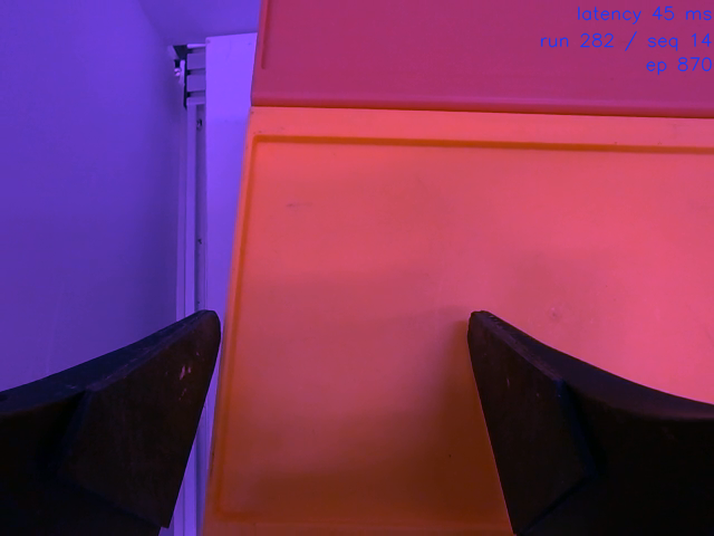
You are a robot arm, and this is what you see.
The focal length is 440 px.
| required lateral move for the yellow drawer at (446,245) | Right. |
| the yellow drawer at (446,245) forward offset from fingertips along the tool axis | 2.9cm. |
